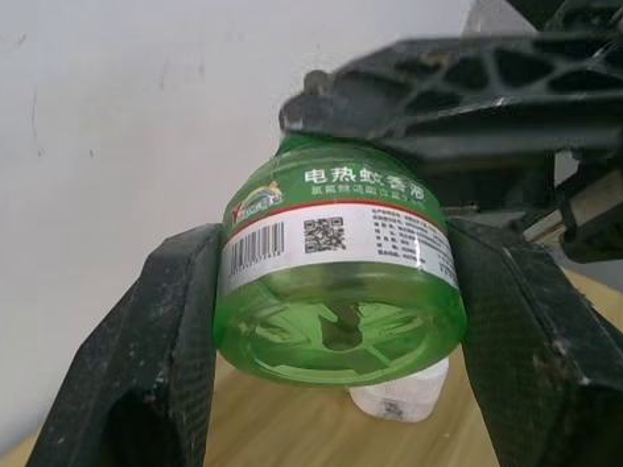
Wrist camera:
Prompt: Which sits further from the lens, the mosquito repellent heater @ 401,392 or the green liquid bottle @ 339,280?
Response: the mosquito repellent heater

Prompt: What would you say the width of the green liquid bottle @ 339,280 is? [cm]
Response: ~4.1 cm

